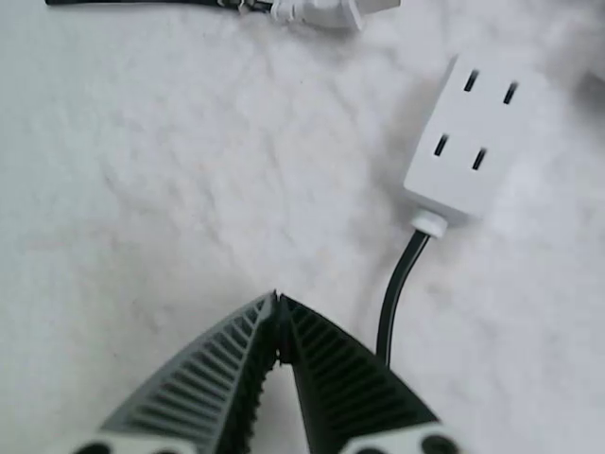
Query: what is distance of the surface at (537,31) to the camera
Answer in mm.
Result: Along the camera's viewing axis, the surface at (537,31) is 134 millimetres out.
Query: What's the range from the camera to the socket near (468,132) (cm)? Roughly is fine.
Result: In camera coordinates, the socket near (468,132) has a depth of 12 centimetres.
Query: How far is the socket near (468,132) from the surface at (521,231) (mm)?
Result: The 3D distance between the socket near (468,132) and the surface at (521,231) comes to 35 millimetres.
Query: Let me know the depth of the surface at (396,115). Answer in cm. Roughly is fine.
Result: Relative to the camera, the surface at (396,115) sits at a depth of 14 centimetres.
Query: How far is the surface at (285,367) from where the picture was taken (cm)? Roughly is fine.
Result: The distance from the camera to the surface at (285,367) is 14 centimetres.
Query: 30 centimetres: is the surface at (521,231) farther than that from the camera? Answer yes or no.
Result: No.
